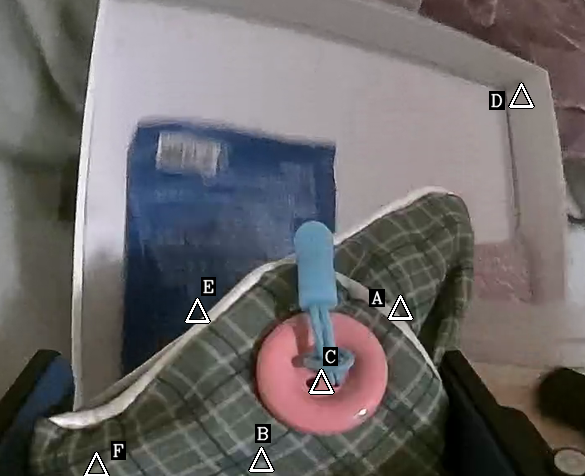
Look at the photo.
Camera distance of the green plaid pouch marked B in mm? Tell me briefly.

Its depth is about 87 mm.

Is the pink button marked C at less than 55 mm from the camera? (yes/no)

no

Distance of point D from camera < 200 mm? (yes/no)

no

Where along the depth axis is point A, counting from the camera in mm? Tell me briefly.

Maybe 112 mm.

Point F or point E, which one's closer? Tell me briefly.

The nearer one is point F.

